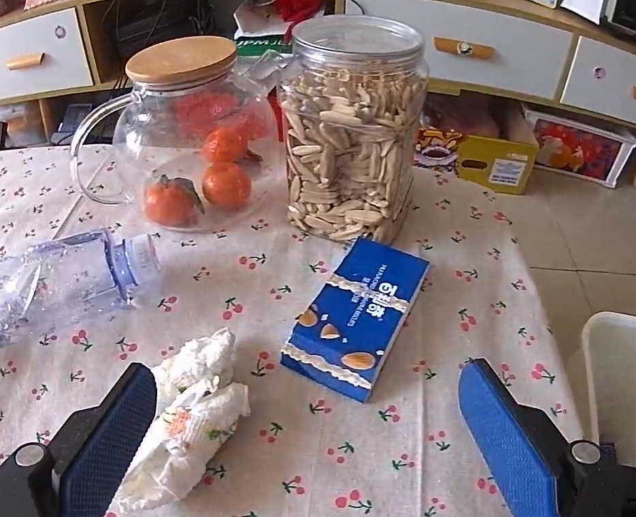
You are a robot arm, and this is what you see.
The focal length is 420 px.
How much farther from the camera is the blue snack box near column 361, row 324 than the crumpled tissue near column 194, row 419? 50 mm
Find the distance between the blue snack box near column 361, row 324 and the crumpled tissue near column 194, row 419. 112 mm
Estimate the distance from the camera to the cherry-print table near column 351, row 507. 194 mm
What distance is point column 632, row 435 from the camera at? 413 mm
Is point column 578, row 355 nearer the camera than point column 239, row 502, or is it the reverse? Point column 239, row 502
I'm wondering how far point column 398, row 359 is from the cherry-print table near column 351, row 507. 97 mm
How far do you reckon point column 632, row 435 is from point column 578, row 355? 260 mm
